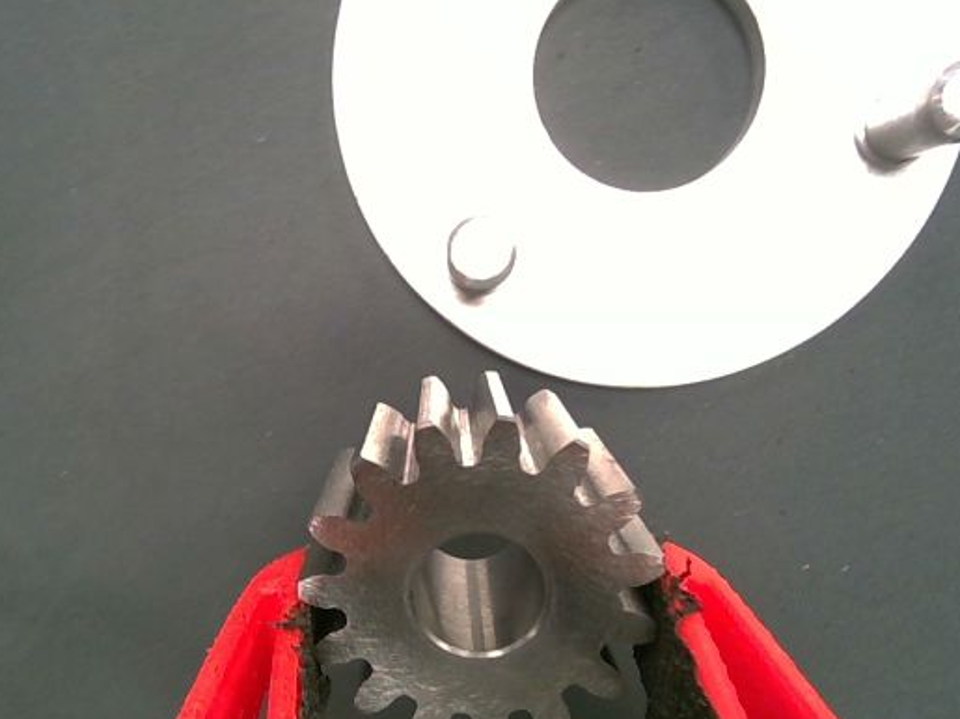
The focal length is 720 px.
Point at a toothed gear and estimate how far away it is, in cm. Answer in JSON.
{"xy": [483, 624], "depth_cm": 8.7}
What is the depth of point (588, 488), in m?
0.080
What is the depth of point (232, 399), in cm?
17.7
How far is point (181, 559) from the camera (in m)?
0.183
